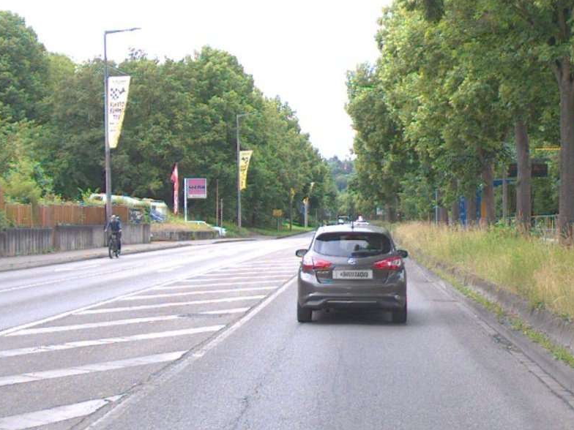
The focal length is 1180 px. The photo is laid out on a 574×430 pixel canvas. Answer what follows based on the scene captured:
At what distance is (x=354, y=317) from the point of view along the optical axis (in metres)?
19.3

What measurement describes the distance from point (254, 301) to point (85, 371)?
1153 centimetres

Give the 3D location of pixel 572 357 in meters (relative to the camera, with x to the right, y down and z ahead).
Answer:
(3.03, 1.45, 12.38)

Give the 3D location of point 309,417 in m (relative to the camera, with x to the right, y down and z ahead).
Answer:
(0.18, 1.51, 9.23)

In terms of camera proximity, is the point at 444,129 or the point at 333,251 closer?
the point at 333,251

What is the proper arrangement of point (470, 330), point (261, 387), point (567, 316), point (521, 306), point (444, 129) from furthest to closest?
point (444, 129)
point (521, 306)
point (470, 330)
point (567, 316)
point (261, 387)

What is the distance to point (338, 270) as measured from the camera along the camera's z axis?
17.9m

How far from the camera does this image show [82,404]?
9601 millimetres

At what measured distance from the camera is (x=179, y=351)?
13897 millimetres

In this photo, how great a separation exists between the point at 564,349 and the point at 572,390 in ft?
5.31

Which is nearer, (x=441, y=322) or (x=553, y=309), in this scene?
(x=553, y=309)

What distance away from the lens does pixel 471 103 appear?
3133 centimetres

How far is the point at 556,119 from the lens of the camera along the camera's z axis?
3219 centimetres

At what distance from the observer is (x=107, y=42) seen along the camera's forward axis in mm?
64513

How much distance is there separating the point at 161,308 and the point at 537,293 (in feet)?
23.3

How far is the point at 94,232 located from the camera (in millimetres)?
61546

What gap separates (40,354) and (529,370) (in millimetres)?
5505

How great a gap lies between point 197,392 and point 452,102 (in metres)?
22.1

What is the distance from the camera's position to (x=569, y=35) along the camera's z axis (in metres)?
26.6

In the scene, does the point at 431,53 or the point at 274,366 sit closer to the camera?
the point at 274,366

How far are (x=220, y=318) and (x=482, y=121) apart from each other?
19499 mm

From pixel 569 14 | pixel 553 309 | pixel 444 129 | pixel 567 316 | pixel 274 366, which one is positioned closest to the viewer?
pixel 274 366

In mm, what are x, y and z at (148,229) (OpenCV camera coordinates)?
(-8858, 862, 77008)
